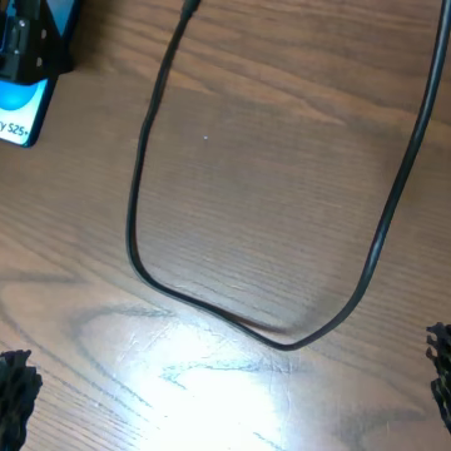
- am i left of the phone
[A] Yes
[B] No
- B
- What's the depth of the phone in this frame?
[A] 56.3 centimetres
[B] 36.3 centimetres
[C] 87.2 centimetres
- B
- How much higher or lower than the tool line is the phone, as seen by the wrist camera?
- 1.4 centimetres up.
